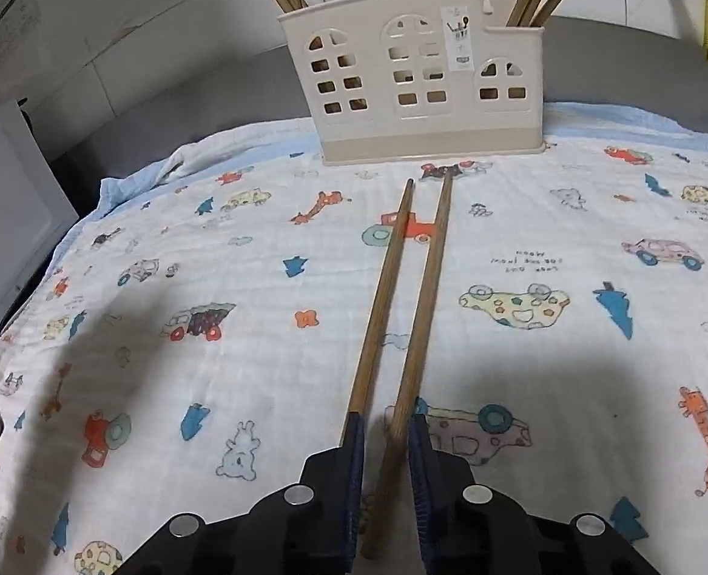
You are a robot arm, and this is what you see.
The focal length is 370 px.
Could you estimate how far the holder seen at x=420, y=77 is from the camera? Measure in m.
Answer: 0.242
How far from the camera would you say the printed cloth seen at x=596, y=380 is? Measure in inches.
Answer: 4.8
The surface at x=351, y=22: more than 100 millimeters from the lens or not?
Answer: Yes.
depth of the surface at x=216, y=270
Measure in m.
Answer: 0.240
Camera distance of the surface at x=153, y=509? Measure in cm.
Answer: 12.5
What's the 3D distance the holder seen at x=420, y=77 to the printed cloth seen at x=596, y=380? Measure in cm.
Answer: 23.2
